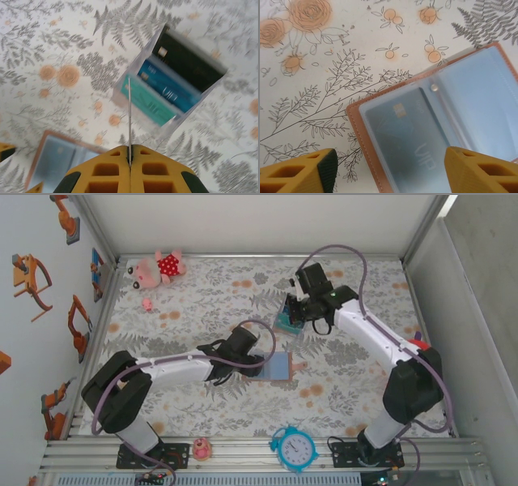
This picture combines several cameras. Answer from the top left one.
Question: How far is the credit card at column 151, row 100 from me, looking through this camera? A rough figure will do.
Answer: Approximately 218 mm.

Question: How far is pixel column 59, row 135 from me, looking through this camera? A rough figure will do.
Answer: Approximately 270 mm.

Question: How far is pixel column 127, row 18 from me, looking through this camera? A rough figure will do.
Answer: Approximately 285 mm.

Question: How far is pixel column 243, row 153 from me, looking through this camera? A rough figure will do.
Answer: Approximately 236 mm.

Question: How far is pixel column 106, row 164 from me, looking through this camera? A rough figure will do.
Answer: Approximately 71 mm.

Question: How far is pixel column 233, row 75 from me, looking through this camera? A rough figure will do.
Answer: Approximately 252 mm.

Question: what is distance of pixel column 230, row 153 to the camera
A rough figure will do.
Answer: 239 mm from the camera.

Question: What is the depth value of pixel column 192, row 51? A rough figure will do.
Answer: 187 mm.

